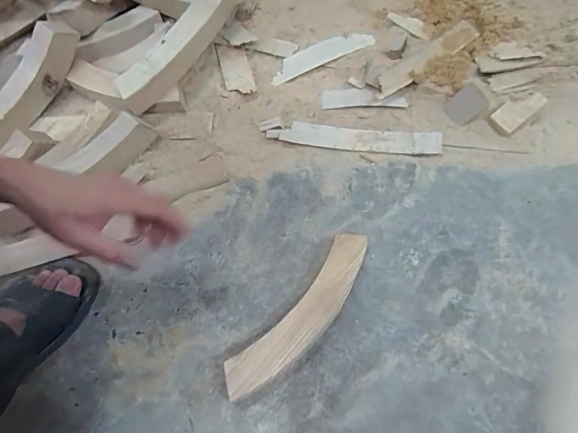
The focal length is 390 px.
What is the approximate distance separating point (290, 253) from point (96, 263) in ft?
0.92

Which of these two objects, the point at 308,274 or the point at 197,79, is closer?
the point at 308,274

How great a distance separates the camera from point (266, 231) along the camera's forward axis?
1.917 ft

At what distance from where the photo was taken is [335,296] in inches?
19.72

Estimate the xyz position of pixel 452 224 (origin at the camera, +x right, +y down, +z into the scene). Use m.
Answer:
(0.246, 0.012, 0.581)

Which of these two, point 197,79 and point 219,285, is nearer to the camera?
point 219,285

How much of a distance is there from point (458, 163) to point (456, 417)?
0.37 m

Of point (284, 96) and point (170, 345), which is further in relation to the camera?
point (284, 96)

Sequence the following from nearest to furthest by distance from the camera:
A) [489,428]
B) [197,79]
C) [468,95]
1. [489,428]
2. [468,95]
3. [197,79]

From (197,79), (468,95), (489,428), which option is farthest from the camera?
(197,79)

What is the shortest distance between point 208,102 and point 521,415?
0.65m

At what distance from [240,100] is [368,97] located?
8.82 inches

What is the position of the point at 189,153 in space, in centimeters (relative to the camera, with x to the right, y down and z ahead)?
(-16.2, -10.2, 63.4)

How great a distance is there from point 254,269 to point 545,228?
1.406 ft

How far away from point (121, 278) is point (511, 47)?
2.404ft

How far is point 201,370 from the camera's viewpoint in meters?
0.50

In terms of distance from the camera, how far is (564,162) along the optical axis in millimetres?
606

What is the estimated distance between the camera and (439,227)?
1.888 ft

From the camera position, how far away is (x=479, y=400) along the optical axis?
47.5 cm

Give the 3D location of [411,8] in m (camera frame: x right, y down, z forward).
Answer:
(0.224, -0.382, 0.707)

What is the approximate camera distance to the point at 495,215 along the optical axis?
578 mm

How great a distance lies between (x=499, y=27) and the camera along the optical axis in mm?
666

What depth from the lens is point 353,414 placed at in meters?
0.47
